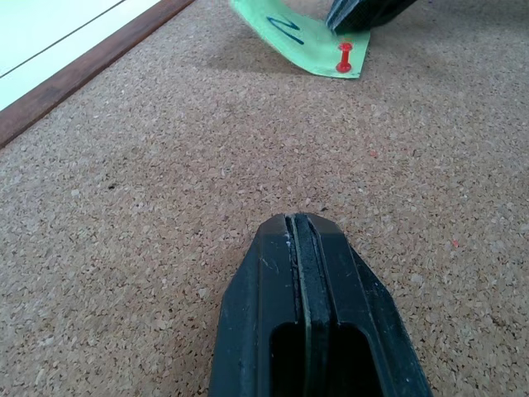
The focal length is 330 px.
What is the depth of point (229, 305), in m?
0.07
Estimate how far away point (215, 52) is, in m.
0.18
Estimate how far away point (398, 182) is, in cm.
12.0
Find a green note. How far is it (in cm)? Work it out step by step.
Location: (303, 40)
Opposite edges: (242, 18), (363, 60)
Size in the image = √((363 − 242)² + (60 − 18)²) = 128 px
Real size ≈ 6.5 cm
Depth = focal length × real size ÷ size in the image = 330 × 6.5 ÷ 128 = 16.8 cm
